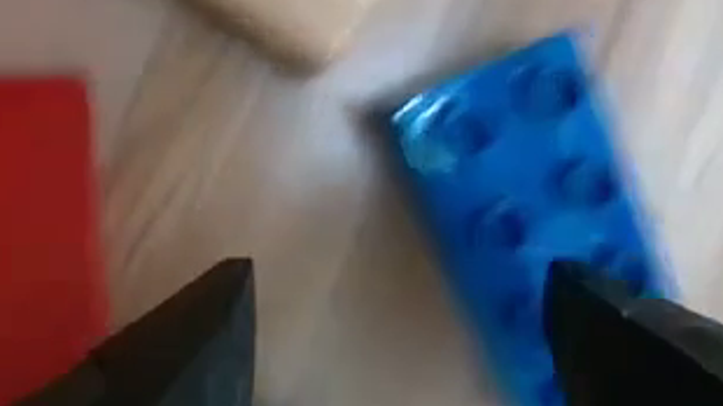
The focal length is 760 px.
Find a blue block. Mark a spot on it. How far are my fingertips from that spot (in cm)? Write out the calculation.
Where the fingertips would meet: pixel (413, 293), depth ~ 10.9 cm
Blue block: pixel (511, 159), depth ~ 12.2 cm
Ahead = object depth - fingertip depth = 12.2 - 10.9 = 1.3 cm
Right of the fingertips ~ 1.7 cm
Down from the fingertips ~ -1.9 cm
Total distance = sqrt(ahead**2 + right**2 + down**2) = sqrt(1.3**2 + 1.7**2 + (-1.9)**2) = 2.9 cm
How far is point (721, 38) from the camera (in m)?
0.146
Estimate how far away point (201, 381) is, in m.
0.080
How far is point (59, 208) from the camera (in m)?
0.113
